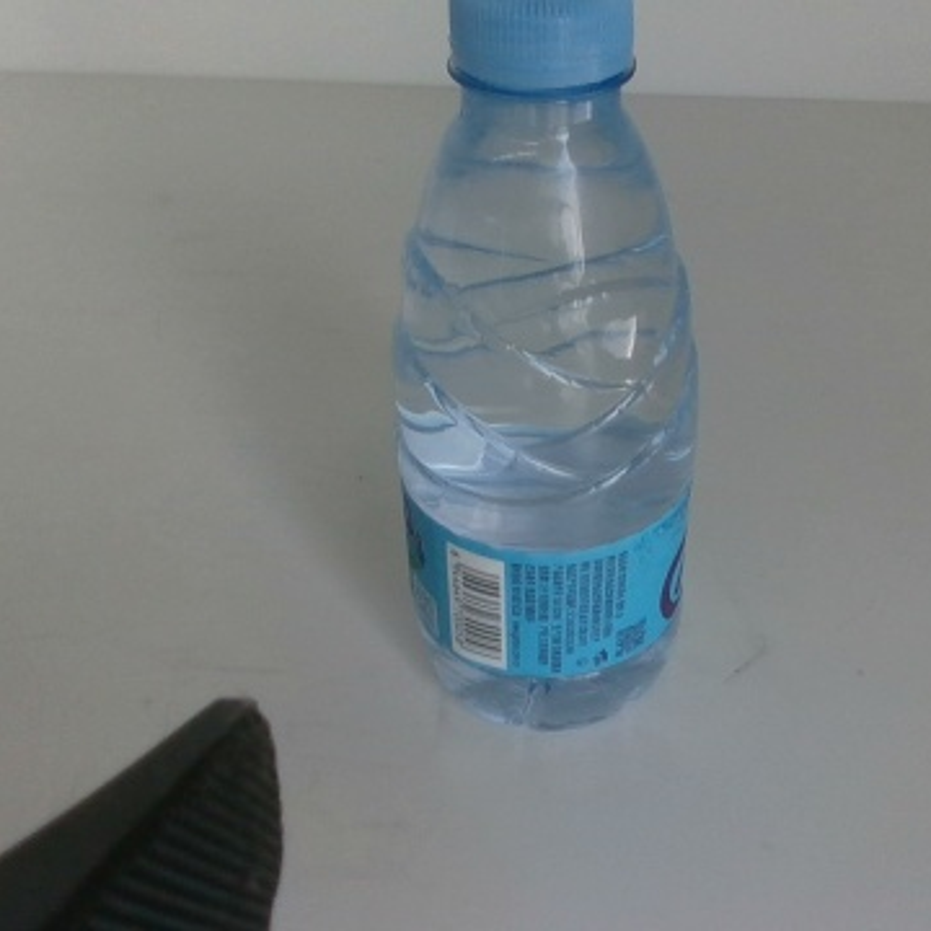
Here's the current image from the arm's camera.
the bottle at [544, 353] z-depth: 21.9 cm.
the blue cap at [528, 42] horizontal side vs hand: Left.
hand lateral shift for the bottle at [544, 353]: 1.3 cm left.
